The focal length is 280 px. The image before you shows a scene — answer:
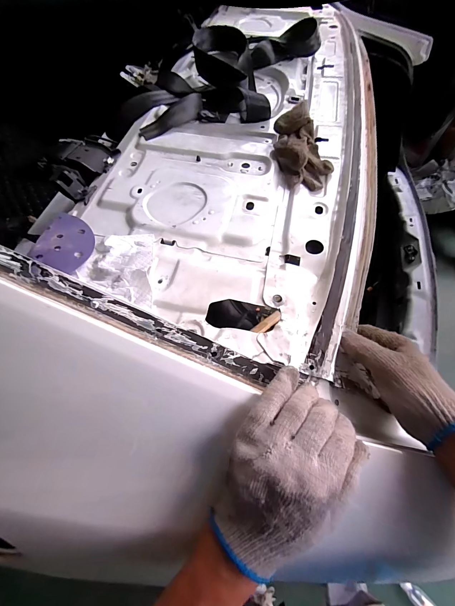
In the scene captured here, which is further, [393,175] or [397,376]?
[393,175]

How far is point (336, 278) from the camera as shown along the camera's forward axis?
13.77 inches

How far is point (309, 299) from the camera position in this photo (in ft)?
1.14

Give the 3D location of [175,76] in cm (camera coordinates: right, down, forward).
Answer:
(-11.8, -51.5, 62.8)

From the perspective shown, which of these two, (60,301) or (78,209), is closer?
(60,301)

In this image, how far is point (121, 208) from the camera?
0.41 metres

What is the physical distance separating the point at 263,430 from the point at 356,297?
23.5 centimetres

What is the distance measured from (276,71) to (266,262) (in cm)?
55.9

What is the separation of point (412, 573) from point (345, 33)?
1.13 m

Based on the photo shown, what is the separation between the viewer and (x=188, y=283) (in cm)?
33.8

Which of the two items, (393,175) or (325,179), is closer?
(325,179)

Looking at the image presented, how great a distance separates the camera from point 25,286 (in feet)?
0.74

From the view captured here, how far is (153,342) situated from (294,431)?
0.473 ft

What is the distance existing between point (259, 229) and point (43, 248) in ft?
0.93

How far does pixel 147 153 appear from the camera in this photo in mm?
483

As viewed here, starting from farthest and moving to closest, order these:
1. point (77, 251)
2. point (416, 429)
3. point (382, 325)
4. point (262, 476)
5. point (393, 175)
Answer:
point (393, 175), point (382, 325), point (77, 251), point (416, 429), point (262, 476)

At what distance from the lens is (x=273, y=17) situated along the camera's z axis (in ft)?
2.63

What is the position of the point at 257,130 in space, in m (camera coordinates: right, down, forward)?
(0.056, -0.325, 0.520)

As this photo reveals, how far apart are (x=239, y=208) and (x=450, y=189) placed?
1.94 meters

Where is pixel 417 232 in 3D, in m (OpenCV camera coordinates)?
(0.617, -0.228, 0.899)

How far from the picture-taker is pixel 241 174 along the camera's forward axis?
1.484ft

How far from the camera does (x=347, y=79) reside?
2.010 feet

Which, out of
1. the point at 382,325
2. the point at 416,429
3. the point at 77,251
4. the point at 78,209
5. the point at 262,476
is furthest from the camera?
the point at 382,325
